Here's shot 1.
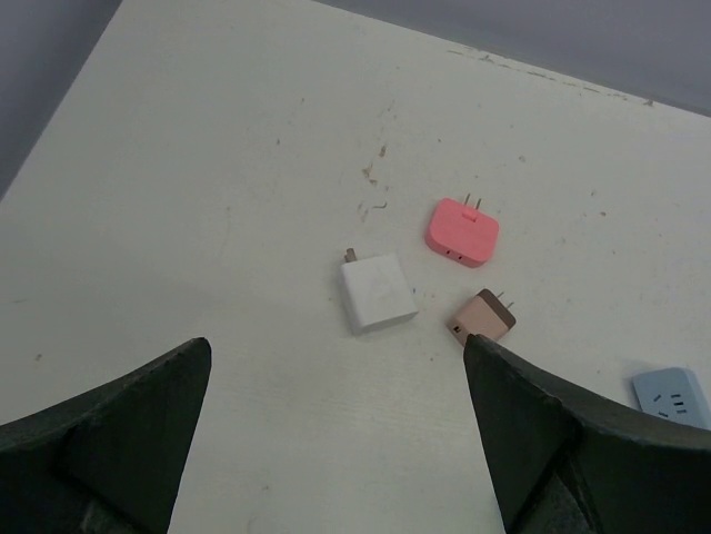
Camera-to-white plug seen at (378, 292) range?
~35.4 cm
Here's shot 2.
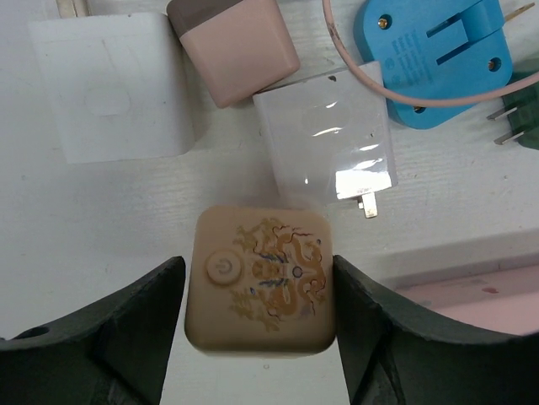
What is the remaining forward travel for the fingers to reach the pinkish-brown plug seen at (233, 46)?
~5.1 cm
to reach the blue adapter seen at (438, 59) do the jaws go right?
yes
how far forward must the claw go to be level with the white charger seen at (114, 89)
~4.0 cm
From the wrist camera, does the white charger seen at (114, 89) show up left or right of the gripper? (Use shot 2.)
left
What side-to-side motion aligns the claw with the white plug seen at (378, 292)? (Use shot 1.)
right 2.2 cm
